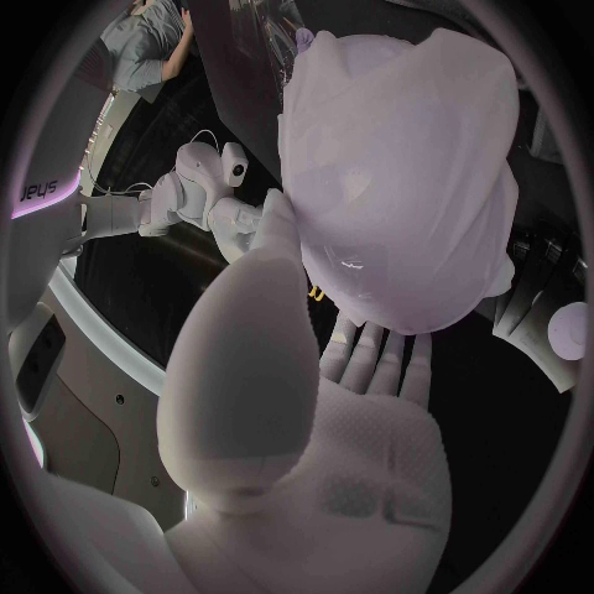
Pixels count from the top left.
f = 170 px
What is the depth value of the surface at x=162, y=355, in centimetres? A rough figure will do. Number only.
116

